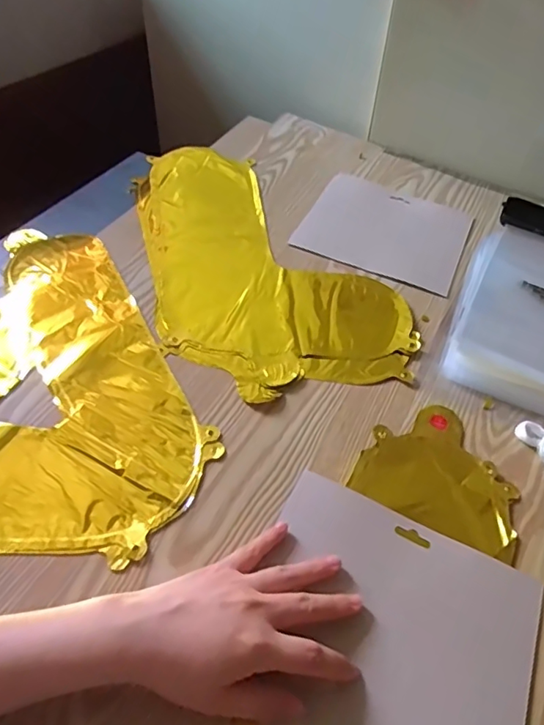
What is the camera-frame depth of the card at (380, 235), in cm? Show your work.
Edges: (311, 207), (460, 256)
Actual size across the line of sight ≈ 19.4 cm
Size in pixels = √((460 - 311)² + (256 - 207)²) = 157 px
Focal length ≈ 540 px
Distance = focal length × actual size / size in pixels = 540 × 19.4 / 157 = 66.7 cm
